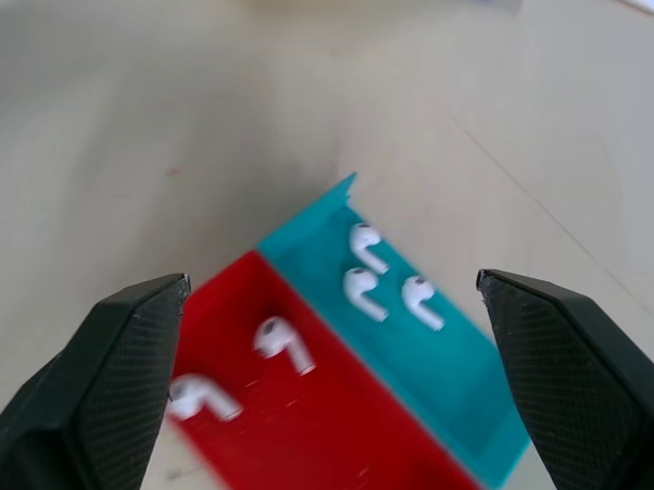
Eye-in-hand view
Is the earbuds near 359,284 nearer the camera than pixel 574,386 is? no
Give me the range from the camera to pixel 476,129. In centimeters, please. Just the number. 33
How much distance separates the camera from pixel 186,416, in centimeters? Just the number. 18
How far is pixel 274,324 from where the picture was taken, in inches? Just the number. 8
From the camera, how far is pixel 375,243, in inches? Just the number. 10
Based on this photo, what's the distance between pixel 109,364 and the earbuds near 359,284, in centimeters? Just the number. 17
